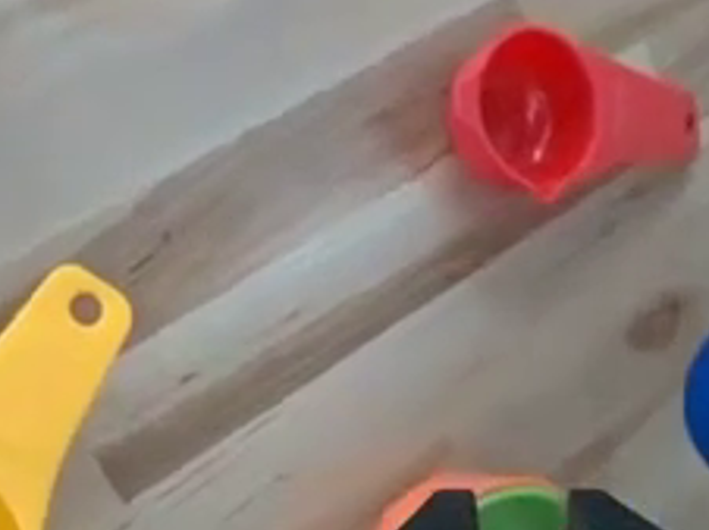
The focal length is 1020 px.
Would you say the red plastic cup located at [563, 117] is wider than 0.05 m?

yep

Estimate the distance from the camera to the red plastic cup located at [563, 117]. Answer in meters.

0.401 m

